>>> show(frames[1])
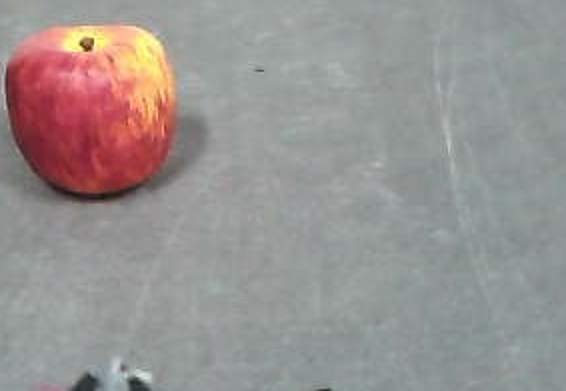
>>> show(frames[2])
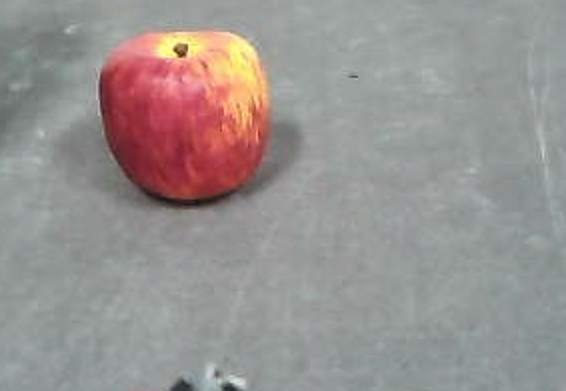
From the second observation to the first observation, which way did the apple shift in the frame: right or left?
Left.
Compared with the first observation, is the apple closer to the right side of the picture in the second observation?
Yes.
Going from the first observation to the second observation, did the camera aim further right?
No.
